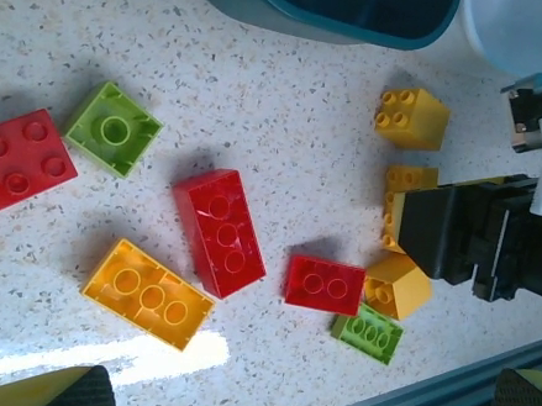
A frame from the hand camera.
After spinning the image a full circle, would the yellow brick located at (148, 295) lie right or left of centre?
left

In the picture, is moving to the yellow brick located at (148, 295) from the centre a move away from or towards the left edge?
towards

